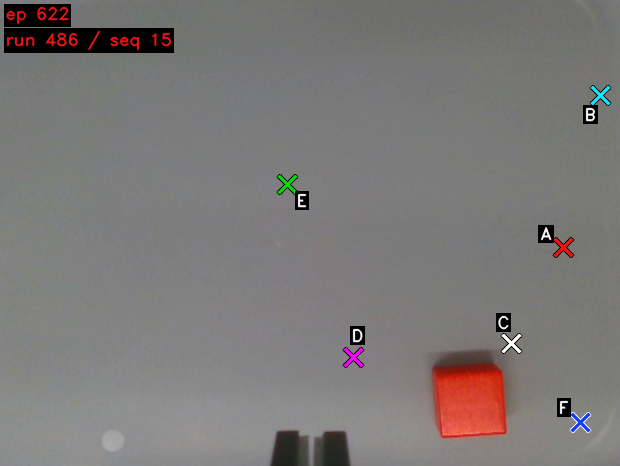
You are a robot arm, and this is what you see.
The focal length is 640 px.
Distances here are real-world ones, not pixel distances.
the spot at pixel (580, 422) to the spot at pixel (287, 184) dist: 26.6 cm
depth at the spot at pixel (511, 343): 45.7 cm
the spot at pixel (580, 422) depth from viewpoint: 45.9 cm
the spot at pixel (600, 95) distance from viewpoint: 44.4 cm
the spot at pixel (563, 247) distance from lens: 45.2 cm
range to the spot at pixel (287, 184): 45.2 cm
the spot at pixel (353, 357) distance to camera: 46.0 cm
